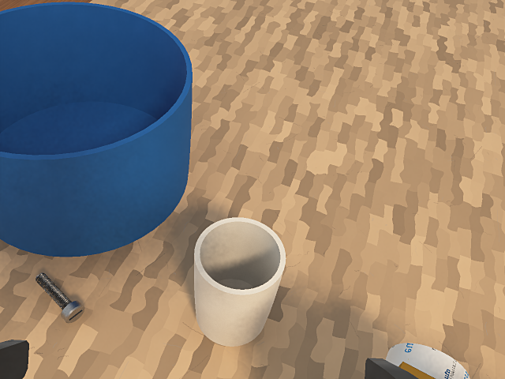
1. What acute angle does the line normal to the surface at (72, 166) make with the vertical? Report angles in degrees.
90 deg
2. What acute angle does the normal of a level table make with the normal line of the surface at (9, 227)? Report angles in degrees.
88 deg
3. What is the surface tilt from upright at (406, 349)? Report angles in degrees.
42 deg
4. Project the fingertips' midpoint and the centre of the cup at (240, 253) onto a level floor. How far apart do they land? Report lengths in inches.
4 inches
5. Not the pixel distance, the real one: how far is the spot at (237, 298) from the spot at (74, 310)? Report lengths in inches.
5 inches
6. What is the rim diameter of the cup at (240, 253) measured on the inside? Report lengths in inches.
2 inches
